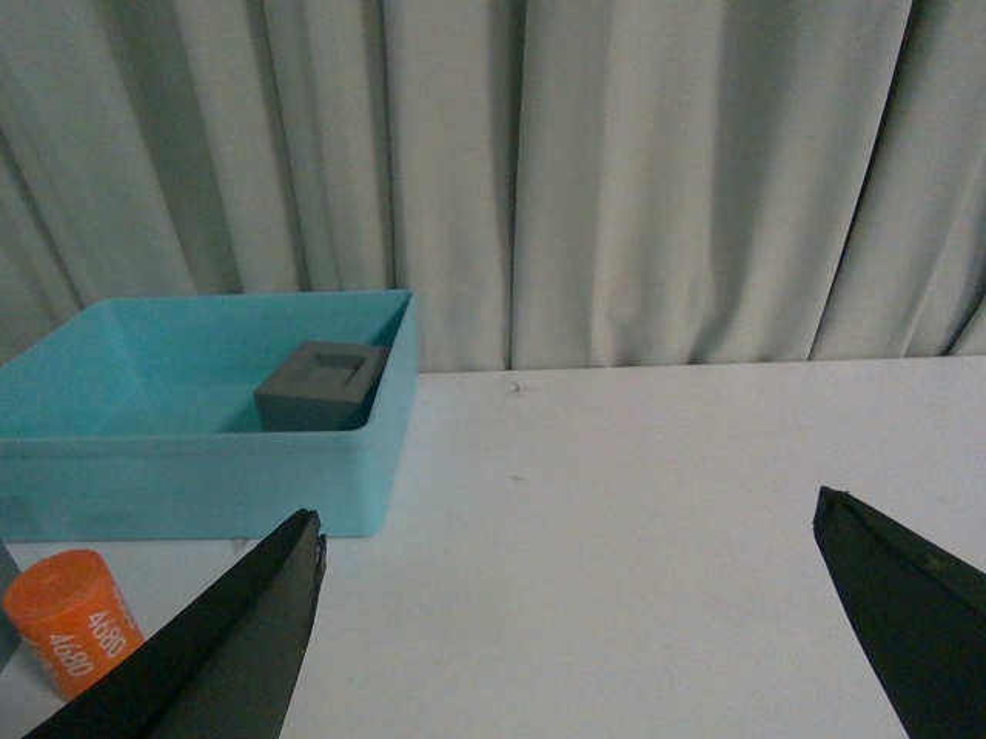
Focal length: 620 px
### Looking at the image, are the gripper's fingertips to the left or to the right of the orange cylinder near column 63, row 604?
right

### Reply with right or left: which side of the recessed cube near column 324, row 388 is the orange cylinder near column 63, row 604 on in the image?
left

### Seen from the camera, does the orange cylinder near column 63, row 604 have to move closer or farther to get over to the recessed cube near column 324, row 388?
farther

### I need the image direction: is the orange cylinder near column 63, row 604 up or down from the recessed cube near column 324, row 388 in this shot?
down

